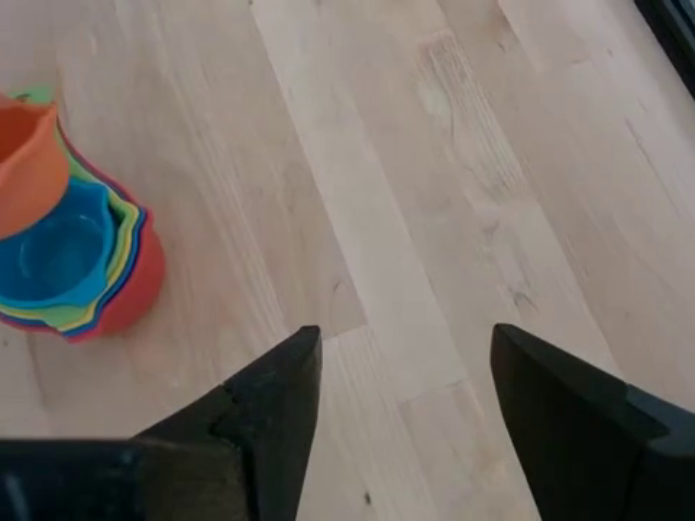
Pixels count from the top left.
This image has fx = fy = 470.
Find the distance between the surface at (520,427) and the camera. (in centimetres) approx. 9.0cm
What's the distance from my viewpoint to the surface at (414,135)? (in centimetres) approx. 33.1cm
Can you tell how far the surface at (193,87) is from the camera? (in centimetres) approx. 33.1cm
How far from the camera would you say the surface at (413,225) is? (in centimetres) approx. 31.2cm
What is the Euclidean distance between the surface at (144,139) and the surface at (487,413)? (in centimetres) approx. 28.2cm
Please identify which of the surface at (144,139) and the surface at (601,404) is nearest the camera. the surface at (601,404)
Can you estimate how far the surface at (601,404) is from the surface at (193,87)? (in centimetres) approx. 33.2cm
